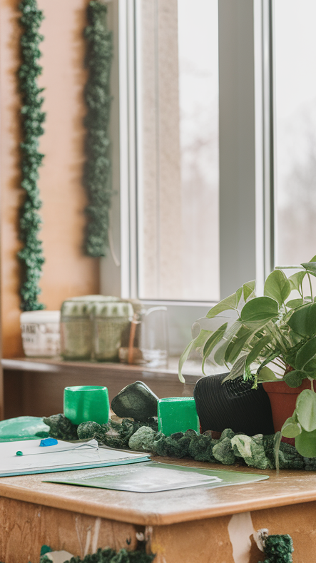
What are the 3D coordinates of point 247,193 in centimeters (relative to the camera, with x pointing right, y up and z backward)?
(17, 17, -158)

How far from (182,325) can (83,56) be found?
69cm

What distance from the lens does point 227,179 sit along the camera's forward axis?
1616mm

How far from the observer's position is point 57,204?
187 cm

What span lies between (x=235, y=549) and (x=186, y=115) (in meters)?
1.12

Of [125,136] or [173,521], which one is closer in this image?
[173,521]

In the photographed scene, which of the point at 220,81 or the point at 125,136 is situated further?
the point at 125,136

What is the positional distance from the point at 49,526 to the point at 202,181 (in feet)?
3.28

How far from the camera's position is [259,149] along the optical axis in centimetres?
157

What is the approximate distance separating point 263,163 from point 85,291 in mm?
560

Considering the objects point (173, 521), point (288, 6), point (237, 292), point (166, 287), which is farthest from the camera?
point (166, 287)

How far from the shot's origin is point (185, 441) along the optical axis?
1.10m

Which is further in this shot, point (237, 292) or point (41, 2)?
point (41, 2)

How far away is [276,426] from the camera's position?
3.54 ft

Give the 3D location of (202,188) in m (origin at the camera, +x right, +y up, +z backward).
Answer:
(0.09, 0.19, -1.72)

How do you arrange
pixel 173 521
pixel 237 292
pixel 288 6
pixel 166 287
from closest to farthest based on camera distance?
pixel 173 521, pixel 237 292, pixel 288 6, pixel 166 287

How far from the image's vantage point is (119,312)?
1662mm

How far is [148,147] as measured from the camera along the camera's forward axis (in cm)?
188

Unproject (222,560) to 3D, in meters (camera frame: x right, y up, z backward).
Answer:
(0.07, -0.28, -0.81)

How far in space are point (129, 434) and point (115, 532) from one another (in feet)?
1.33

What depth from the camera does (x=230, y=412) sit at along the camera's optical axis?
1.09 meters

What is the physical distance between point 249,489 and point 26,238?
3.44ft

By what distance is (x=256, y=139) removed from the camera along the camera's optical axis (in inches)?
61.7
